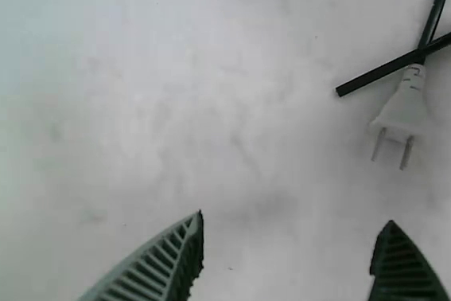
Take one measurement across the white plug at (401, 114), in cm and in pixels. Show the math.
Actual span ≈ 2.0 cm
Edges: (385, 105), (427, 130)
Span in pixels = √((427 - 385)² + (130 - 105)²) = 49 px
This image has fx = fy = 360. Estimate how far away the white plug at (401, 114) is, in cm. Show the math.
Distance = focal length × actual span / span in pixels = 360 × 2.0 / 49 = 14.7 cm
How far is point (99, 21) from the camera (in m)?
0.181
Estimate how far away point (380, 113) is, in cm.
15.2
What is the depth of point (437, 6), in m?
0.158
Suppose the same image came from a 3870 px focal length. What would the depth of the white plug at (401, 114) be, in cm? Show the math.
Distance = focal length × actual span / span in pixels = 3870 × 2.0 / 49 = 158.0 cm
